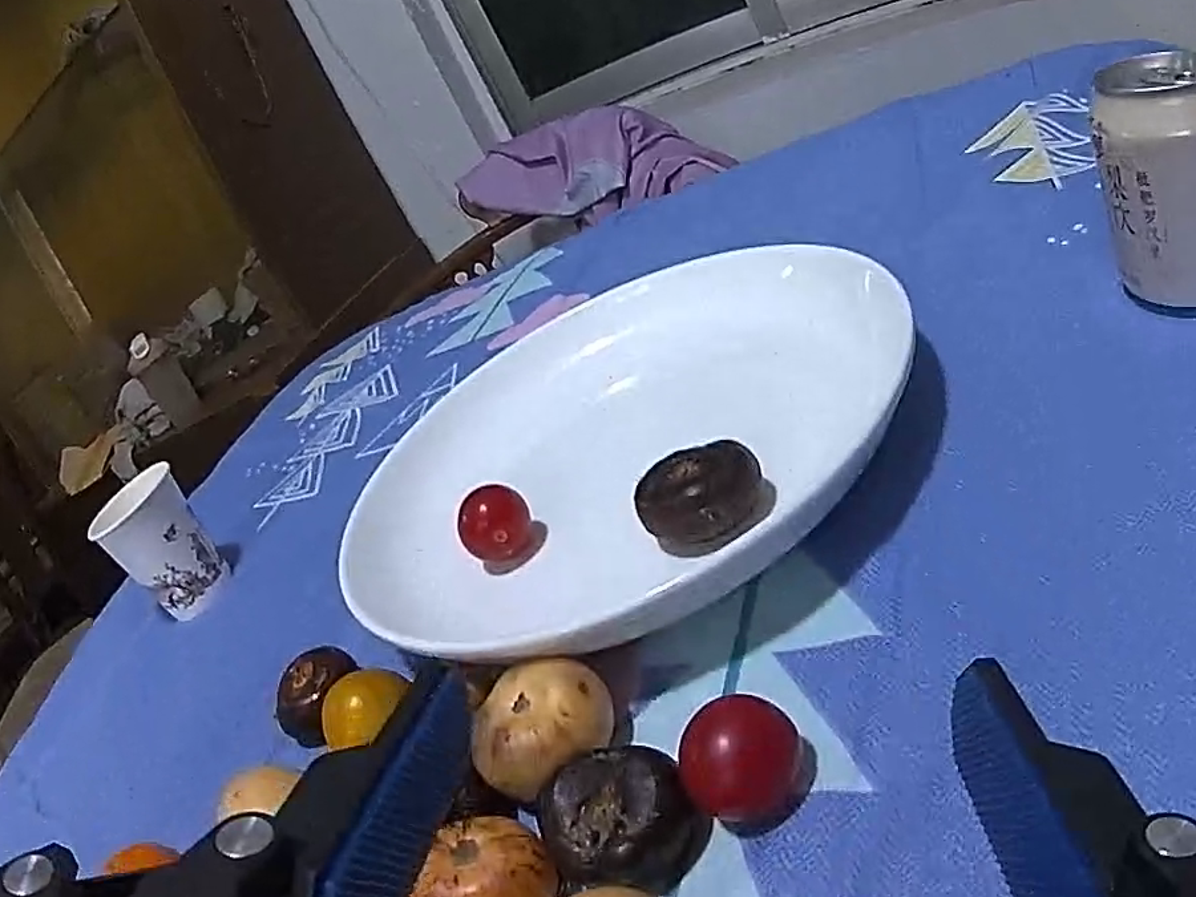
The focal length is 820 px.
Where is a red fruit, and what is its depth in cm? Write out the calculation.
Position in the image: (743, 751)
Edge pixels: (680, 743), (799, 773)
Size in the image = √((799 - 680)² + (773 - 743)²) = 123 px
Actual size ≈ 3.0 cm
Distance = focal length · actual size / size in the image = 820 · 3.0 / 123 = 20.0 cm
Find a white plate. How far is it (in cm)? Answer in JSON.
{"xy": [779, 350], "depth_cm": 36.7}
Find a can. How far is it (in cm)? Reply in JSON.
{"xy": [1171, 121], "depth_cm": 23.4}
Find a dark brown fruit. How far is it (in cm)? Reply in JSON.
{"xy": [617, 817], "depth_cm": 18.8}
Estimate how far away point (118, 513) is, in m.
0.43
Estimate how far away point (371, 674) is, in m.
0.26
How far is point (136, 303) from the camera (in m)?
1.35
